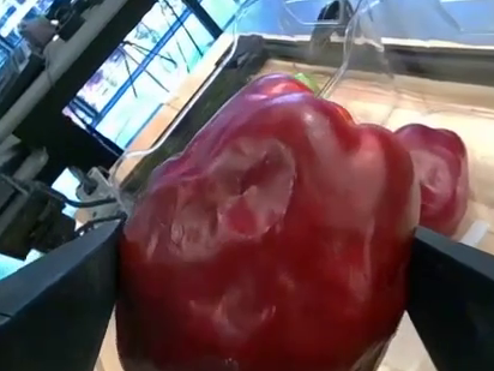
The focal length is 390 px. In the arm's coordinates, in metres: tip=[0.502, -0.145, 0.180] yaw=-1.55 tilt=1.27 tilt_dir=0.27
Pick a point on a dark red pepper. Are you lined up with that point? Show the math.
Dark red pepper: at (278, 231)
Going straight down, the gripper lands at: (264, 238)
Offset right in the image ~ 0.016 m
Offset up in the image ~ -0.017 m
Image right, in the arm's axes = (cos(yaw), sin(yaw)) = (cos(-1.55), sin(-1.55)) = (0.021, -1.000)
Image up, in the arm's axes = (-sin(yaw), cos(yaw)) = (1.000, 0.021)
Move = offset right * image right + offset up * image up = 0.016 * (0.021, -1.000) + (-0.017) * (1.000, 0.021) = (-0.017, -0.016) m
New position = tip + move = (0.502, -0.145) + (-0.017, -0.016) = (0.485, -0.161) m
Length of the move = sqrt((-0.017)**2 + (-0.016)**2) = 0.023 m
Lined up (within 0.02 m)? 0.023 >= 0.02, so no
